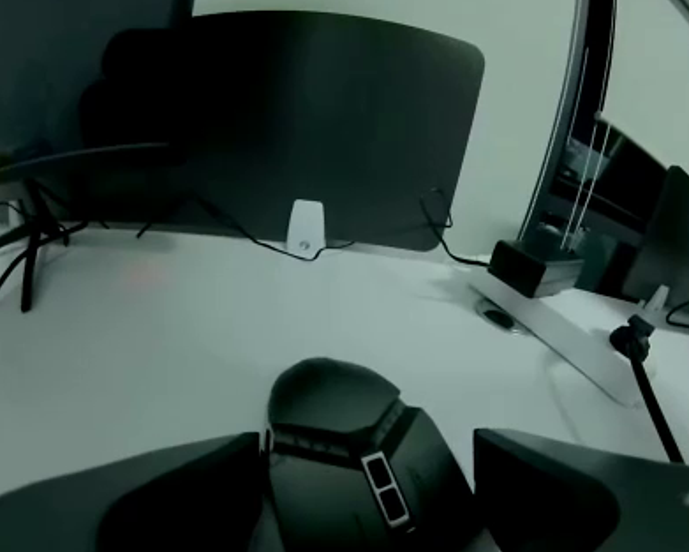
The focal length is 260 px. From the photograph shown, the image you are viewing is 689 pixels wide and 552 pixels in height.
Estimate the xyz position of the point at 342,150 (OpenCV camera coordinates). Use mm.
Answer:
(-3, -131, 270)

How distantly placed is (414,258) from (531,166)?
1.190ft

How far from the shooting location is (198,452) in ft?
0.224

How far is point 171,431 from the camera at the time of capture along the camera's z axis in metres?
0.103

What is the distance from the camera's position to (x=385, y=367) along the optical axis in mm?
157

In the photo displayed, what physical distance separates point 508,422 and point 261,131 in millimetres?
328

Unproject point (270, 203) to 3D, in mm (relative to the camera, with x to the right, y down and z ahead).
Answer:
(-84, -82, 299)

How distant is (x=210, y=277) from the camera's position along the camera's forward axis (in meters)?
0.238

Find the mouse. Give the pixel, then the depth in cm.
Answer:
(344, 461), 8.0 cm

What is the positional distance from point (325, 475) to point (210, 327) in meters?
0.135

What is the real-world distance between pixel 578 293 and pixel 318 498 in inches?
17.60

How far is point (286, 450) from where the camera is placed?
85 mm

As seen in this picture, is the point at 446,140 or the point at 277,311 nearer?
the point at 277,311

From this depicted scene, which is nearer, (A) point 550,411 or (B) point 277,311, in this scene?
(A) point 550,411

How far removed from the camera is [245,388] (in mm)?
132

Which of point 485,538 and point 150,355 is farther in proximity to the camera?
point 150,355

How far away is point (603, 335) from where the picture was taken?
154 millimetres

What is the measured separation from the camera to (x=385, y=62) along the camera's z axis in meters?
0.228
